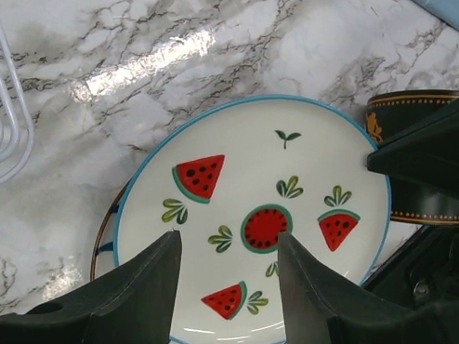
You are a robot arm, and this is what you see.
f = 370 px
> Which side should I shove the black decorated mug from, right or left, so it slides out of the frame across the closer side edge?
Left.
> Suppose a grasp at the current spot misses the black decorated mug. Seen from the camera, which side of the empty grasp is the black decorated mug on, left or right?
Right.
